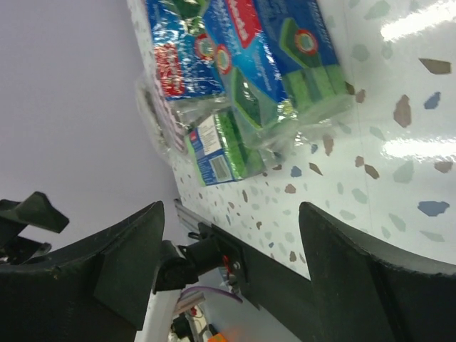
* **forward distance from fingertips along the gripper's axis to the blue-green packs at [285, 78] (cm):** 8.9
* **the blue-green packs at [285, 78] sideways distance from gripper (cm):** right 3.6
